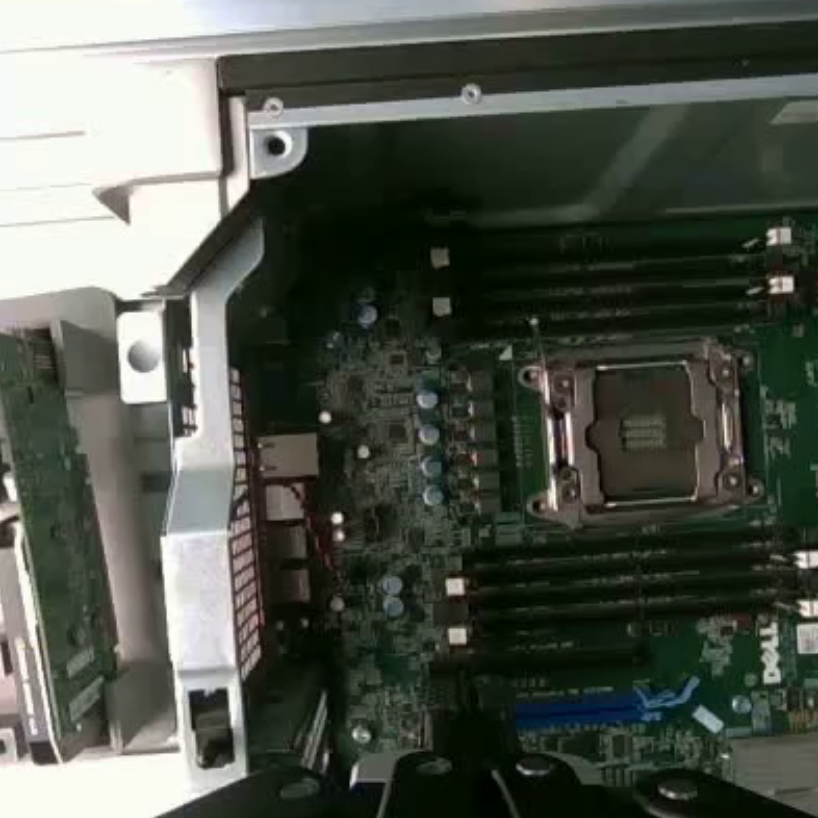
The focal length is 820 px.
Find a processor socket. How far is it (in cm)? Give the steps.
Location: (640, 421)
Endpoints: (547, 442), (740, 426)
Span in pixels = sqrt((740 - 547)^2 + (442 - 426)^2) = 194 px
Physical span ≈ 8.3 cm
Depth = focal length * physical span / span in pixels = 820 * 8.3 / 194 = 35.1 cm
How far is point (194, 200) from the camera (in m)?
0.206
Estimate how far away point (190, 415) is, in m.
0.222
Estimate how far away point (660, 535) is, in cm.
35.2
